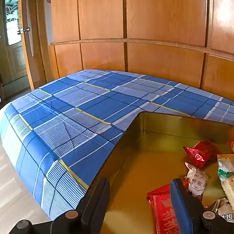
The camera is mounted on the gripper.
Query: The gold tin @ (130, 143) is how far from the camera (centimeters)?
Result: 32.3 centimeters.
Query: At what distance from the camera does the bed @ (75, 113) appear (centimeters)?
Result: 49.1 centimeters.
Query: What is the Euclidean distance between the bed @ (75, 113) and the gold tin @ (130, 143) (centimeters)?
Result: 23.4 centimeters.
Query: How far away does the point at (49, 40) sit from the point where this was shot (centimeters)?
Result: 225.0 centimeters.
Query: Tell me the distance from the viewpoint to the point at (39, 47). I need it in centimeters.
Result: 227.4 centimeters.
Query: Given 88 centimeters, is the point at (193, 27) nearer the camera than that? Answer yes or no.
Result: Yes.
